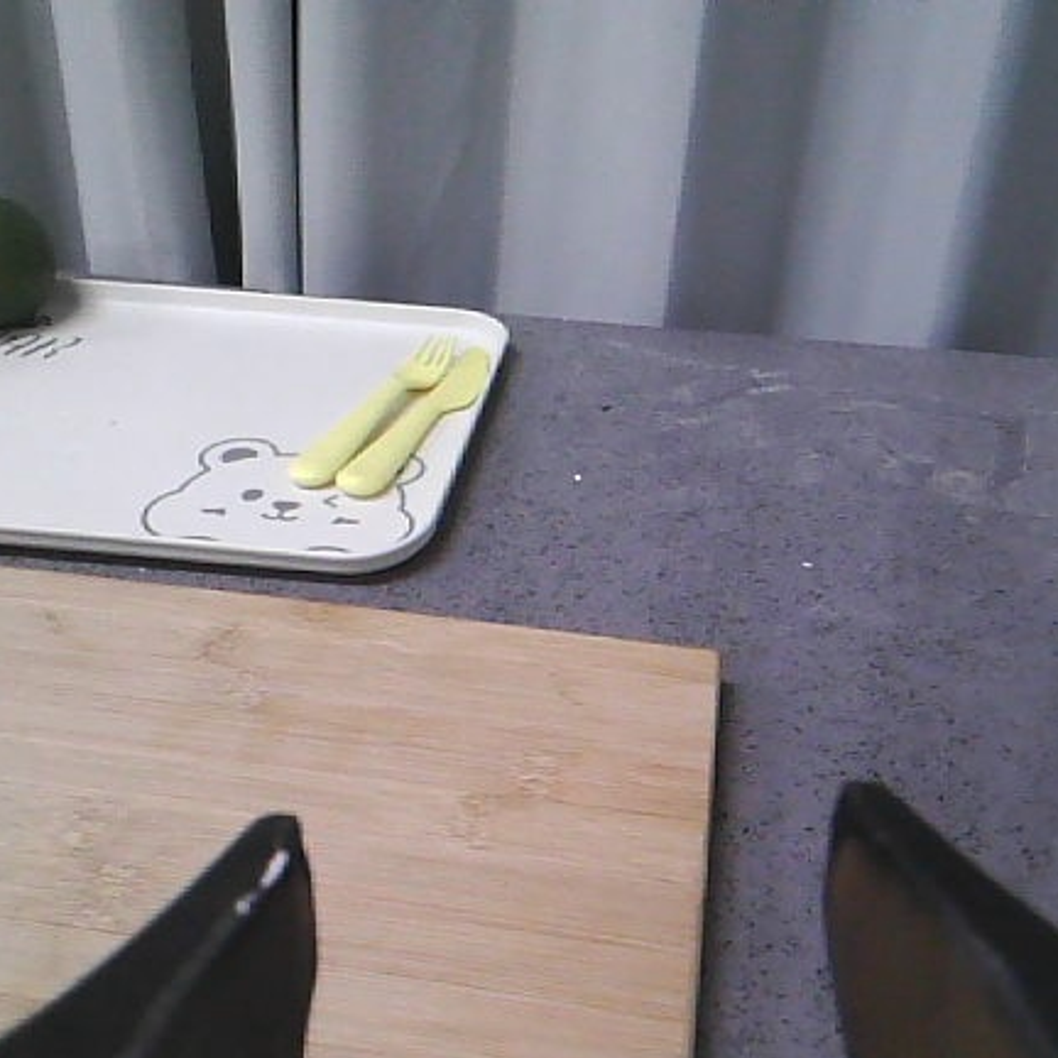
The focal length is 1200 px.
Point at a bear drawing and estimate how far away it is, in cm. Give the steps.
Pixel: (238, 500)
Edge pixels: (180, 485), (404, 507)
Size in pixels = √((404 - 180)² + (507 - 485)²) = 225 px
Physical size ≈ 10.1 cm
Depth = focal length · physical size / size in pixels = 1200 · 10.1 / 225 = 53.9 cm
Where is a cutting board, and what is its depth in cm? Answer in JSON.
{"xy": [1, 797], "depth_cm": 35.5}
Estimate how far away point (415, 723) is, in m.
0.39
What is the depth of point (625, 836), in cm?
34.6
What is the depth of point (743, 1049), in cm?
30.8
